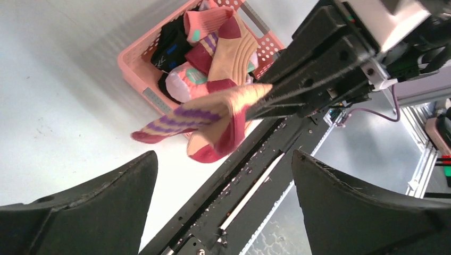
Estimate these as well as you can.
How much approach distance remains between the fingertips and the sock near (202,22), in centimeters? The approach depth from the fingertips to the sock near (202,22) is about 35.1 cm.
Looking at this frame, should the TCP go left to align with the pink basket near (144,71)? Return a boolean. True
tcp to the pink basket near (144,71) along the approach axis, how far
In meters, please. The forward distance from the fingertips along the gripper's pointing direction to the pink basket near (144,71) is 0.282 m.
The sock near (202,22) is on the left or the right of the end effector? The lateral correction needed for the sock near (202,22) is to the left.
